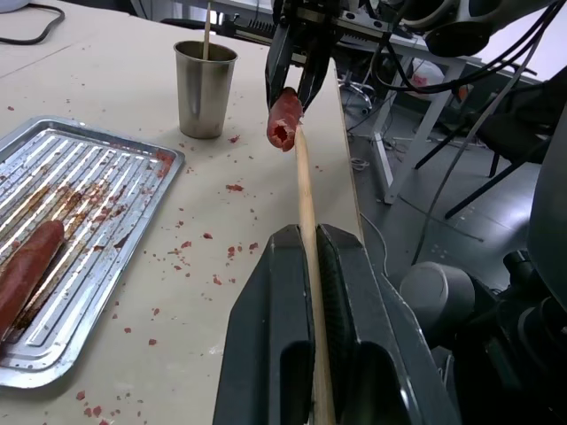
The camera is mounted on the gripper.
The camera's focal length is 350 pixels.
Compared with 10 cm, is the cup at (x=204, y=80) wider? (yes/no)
no

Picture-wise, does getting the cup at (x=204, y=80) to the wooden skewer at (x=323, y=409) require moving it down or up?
down

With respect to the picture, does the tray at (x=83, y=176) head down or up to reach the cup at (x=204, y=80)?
up

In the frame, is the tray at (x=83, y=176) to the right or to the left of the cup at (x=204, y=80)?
left

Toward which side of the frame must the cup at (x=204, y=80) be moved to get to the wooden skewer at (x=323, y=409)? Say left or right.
right

